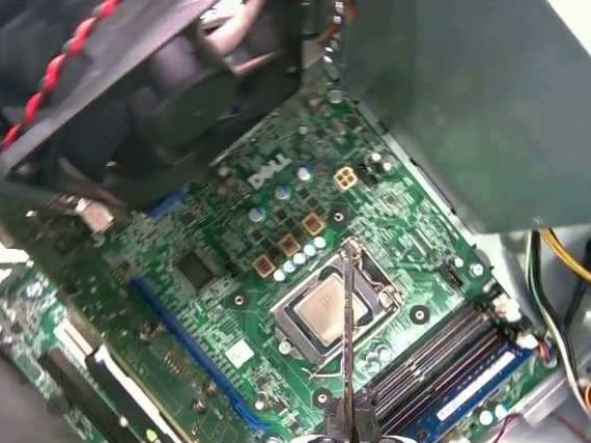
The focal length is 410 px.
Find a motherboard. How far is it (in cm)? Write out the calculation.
Location: (198, 306)
Edge pixels: (69, 398), (454, 227)
Span in pixels = sqrt((454 - 69)^2 + (398 - 227)^2) = 421 px
Physical span ≈ 23.9 cm
Distance from the camera = focal length * physical span / span in pixels = 410 * 23.9 / 421 = 23.3 cm
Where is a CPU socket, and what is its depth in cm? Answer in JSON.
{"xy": [309, 313], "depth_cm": 23.4}
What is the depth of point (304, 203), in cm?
23.9
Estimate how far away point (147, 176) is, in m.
0.166
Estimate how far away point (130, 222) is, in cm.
23.3
